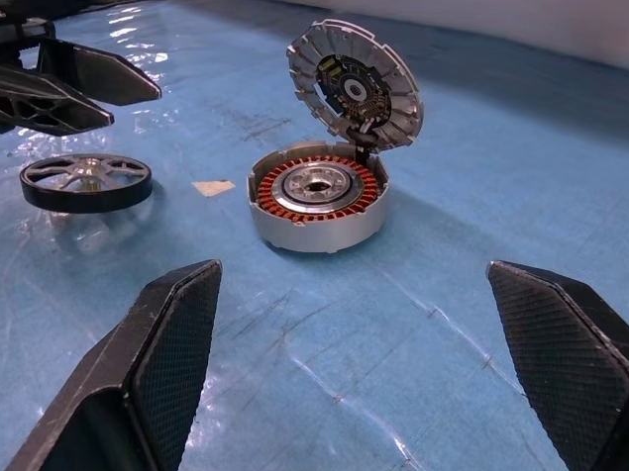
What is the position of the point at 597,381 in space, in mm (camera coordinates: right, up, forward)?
(47, -24, 65)

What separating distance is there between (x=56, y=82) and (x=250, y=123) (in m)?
0.21

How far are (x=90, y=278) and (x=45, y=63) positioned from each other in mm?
123

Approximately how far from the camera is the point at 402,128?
23.3cm

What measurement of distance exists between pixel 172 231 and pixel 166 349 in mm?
211

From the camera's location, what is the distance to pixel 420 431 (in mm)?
161

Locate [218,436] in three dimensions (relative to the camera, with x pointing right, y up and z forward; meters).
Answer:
(-0.039, -0.083, 0.160)

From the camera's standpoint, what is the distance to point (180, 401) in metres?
0.07

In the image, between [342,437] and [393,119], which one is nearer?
[342,437]

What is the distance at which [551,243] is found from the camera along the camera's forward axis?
0.24 meters

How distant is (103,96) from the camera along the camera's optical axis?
23.4 cm

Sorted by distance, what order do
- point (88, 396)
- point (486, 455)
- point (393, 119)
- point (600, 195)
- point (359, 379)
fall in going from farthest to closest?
point (600, 195) > point (393, 119) > point (359, 379) > point (486, 455) > point (88, 396)

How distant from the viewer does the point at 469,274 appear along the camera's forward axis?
0.22 meters

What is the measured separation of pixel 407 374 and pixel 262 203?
131 mm

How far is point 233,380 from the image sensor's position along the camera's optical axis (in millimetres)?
181

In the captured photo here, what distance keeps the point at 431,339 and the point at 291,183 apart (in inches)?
5.00

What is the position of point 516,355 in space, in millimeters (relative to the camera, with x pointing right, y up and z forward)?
(47, -28, 92)

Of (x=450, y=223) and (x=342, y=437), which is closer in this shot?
(x=342, y=437)

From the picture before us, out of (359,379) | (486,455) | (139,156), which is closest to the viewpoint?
(486,455)

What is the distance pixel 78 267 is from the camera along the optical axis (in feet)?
0.80

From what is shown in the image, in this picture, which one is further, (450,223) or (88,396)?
(450,223)

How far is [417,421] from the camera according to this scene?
16.4 centimetres

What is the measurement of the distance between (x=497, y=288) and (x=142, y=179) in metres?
0.26
